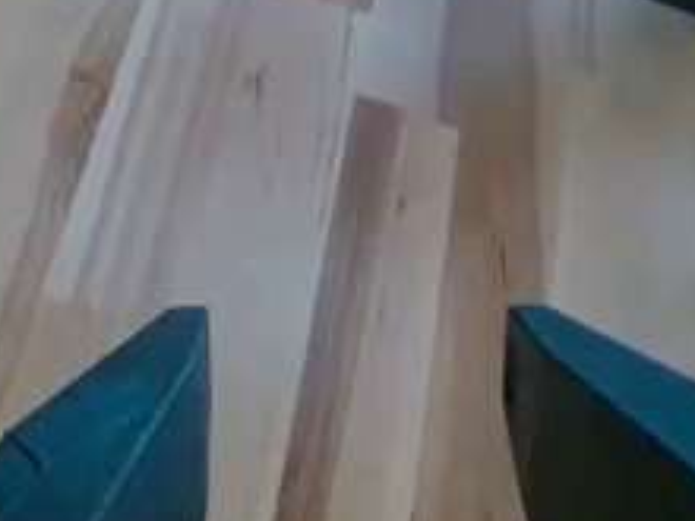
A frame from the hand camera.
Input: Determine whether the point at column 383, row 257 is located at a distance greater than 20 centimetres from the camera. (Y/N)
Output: Y
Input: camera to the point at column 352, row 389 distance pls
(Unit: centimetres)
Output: 34.5 centimetres
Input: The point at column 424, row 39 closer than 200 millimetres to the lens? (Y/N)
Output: N
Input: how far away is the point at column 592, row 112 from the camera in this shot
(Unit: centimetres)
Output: 42.8 centimetres
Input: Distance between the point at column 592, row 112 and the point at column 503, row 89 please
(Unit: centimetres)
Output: 4.0 centimetres
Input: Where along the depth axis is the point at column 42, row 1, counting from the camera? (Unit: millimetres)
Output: 361 millimetres
